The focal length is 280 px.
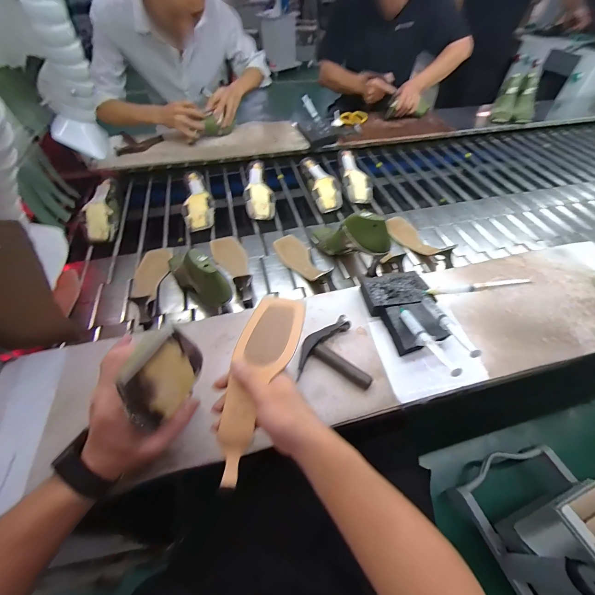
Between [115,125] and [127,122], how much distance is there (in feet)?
0.23

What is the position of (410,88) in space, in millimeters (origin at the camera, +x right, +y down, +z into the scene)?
(479, -887, 1185)

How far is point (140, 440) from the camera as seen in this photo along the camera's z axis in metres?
0.30

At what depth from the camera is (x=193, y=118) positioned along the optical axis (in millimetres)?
976

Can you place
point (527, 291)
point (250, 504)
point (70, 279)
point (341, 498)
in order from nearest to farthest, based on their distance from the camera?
point (341, 498)
point (250, 504)
point (527, 291)
point (70, 279)

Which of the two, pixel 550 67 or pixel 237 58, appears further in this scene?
pixel 550 67

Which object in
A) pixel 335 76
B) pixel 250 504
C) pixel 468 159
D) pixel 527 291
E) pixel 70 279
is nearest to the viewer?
pixel 250 504

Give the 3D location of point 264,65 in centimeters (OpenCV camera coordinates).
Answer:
(-13.8, -96.2, 116.0)

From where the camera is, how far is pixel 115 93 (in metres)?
0.99

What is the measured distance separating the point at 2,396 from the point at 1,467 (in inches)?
4.86

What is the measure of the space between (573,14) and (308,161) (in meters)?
2.08

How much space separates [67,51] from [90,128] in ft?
0.55

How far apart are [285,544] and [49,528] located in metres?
0.32

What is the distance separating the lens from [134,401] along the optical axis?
0.821ft

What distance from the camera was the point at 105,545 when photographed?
0.64 metres

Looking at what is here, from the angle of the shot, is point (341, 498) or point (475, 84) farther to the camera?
point (475, 84)

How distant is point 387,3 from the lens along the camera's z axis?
1.07 meters

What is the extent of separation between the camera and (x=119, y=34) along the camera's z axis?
0.90 metres

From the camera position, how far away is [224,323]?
54.5 cm

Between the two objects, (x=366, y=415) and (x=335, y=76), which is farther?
(x=335, y=76)

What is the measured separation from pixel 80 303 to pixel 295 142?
0.92 m

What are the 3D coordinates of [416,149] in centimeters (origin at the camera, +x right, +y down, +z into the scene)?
(48.5, -60.4, 114.5)

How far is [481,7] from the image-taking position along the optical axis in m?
1.58
